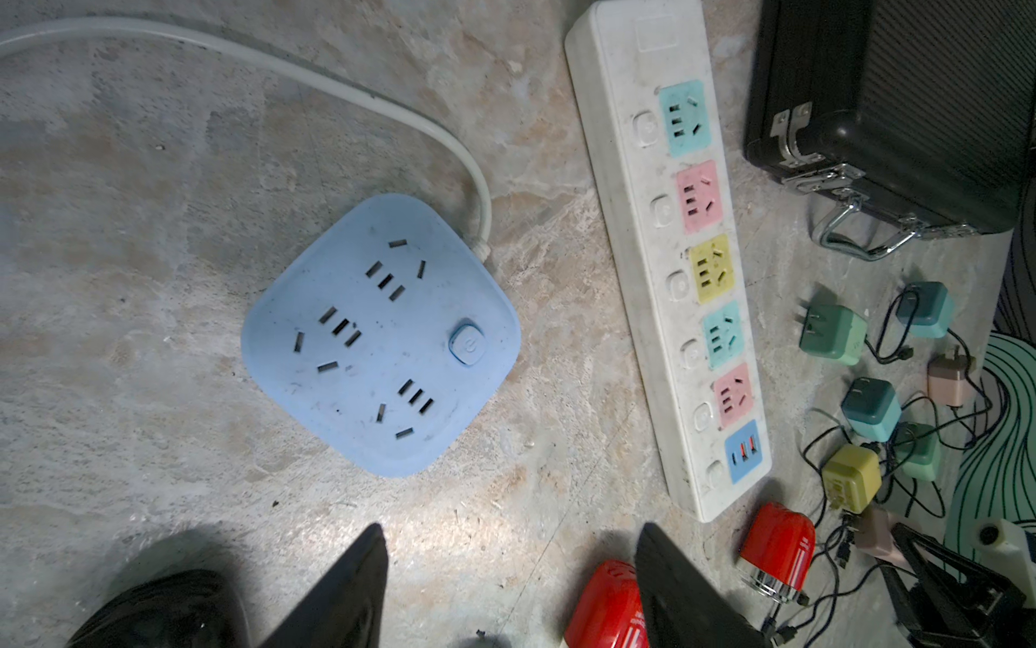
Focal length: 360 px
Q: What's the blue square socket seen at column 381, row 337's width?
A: 9.7 centimeters
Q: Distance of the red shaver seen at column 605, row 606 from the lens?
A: 23.0 centimeters
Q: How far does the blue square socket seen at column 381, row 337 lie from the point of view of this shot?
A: 15.3 centimeters
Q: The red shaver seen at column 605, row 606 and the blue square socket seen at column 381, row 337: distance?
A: 21.1 centimeters
